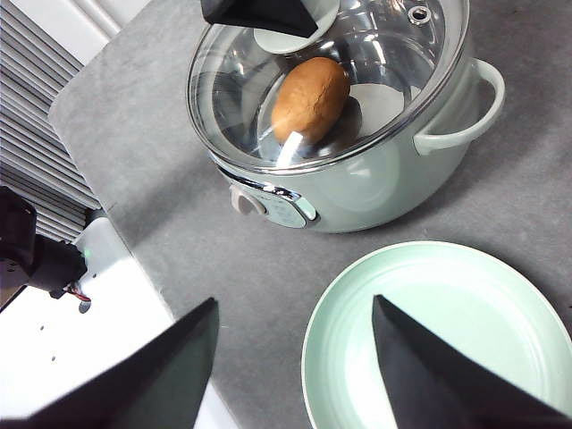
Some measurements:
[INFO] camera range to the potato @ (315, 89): 35.9 centimetres
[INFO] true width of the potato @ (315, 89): 5.9 centimetres
